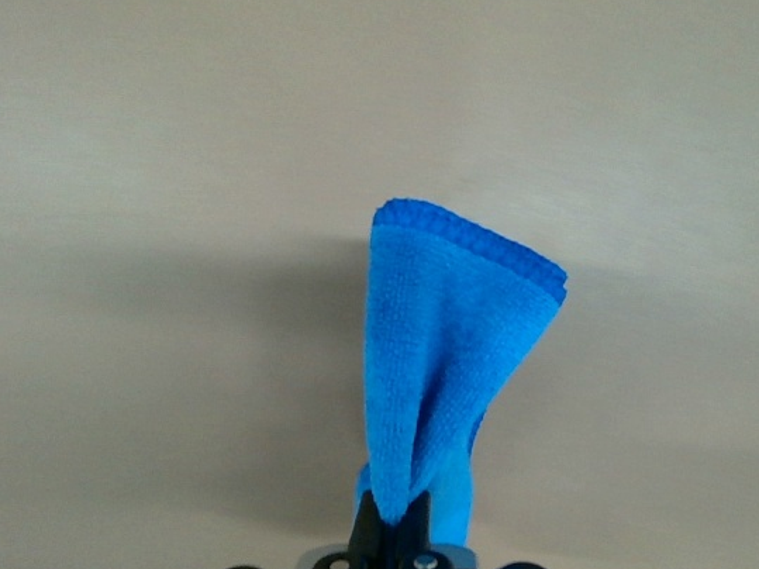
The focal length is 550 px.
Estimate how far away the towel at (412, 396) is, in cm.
14.8
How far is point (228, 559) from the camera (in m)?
0.299
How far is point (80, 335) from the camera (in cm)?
28.8
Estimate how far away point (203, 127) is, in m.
0.273
